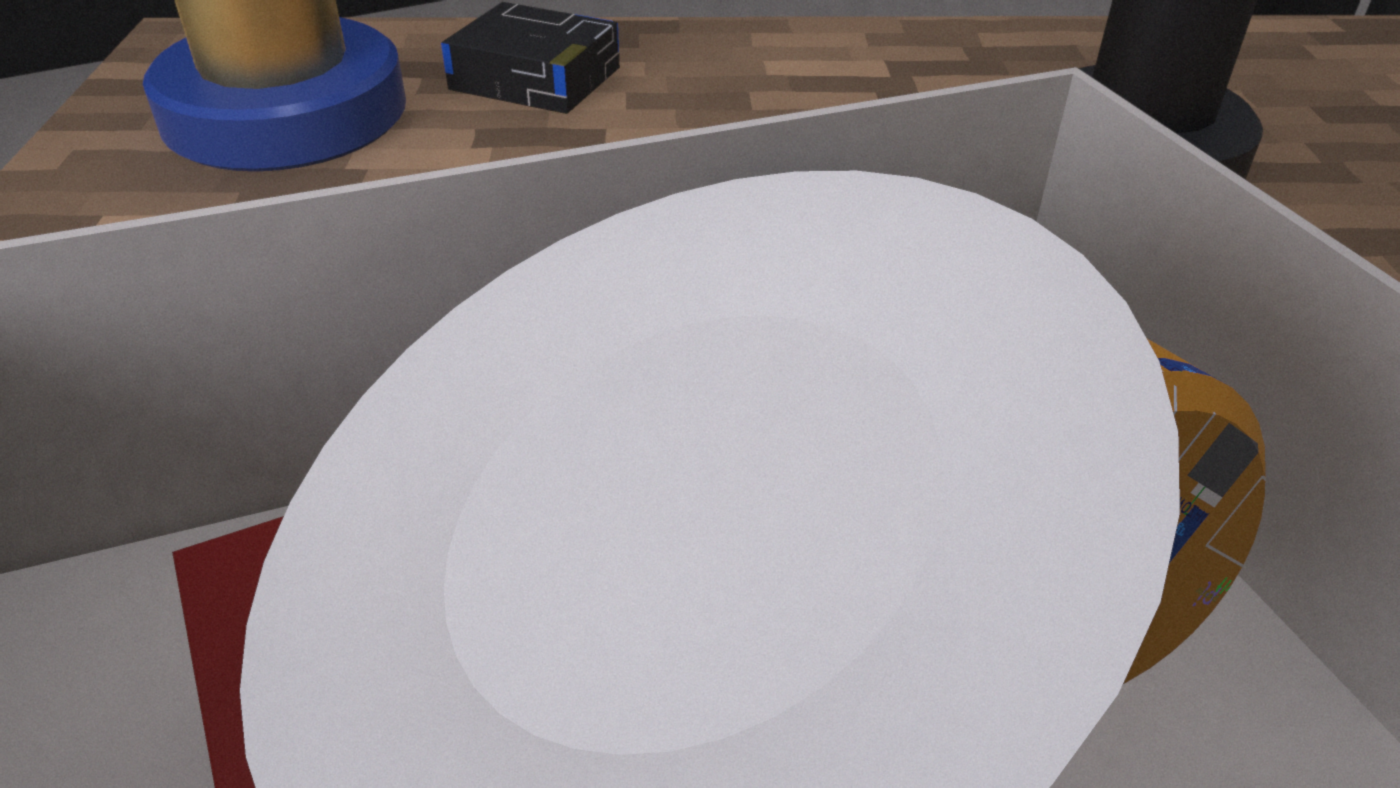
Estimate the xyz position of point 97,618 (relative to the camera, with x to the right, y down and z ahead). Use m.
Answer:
(-0.191, 0.071, 0.339)

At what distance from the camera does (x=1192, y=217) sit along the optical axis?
34.2cm

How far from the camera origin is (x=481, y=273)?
346mm

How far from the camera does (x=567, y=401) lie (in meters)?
0.270

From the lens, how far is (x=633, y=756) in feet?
0.643

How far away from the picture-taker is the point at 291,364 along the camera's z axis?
34.2cm

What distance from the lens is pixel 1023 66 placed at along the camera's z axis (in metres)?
0.673

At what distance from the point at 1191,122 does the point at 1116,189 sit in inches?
7.66

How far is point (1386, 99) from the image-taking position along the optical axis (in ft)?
2.109

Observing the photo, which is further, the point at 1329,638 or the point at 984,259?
the point at 1329,638

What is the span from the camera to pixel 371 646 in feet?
0.751

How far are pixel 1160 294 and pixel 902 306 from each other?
0.532 feet

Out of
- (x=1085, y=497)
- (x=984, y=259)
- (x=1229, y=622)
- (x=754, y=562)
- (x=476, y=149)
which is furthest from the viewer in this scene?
(x=476, y=149)

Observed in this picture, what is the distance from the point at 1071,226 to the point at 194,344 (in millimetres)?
306

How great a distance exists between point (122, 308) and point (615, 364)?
15.2 cm

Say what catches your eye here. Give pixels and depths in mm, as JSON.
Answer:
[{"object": "plate", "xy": [732, 512], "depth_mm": 227}]

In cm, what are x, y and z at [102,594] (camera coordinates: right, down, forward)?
(-19.3, 6.5, 34.6)
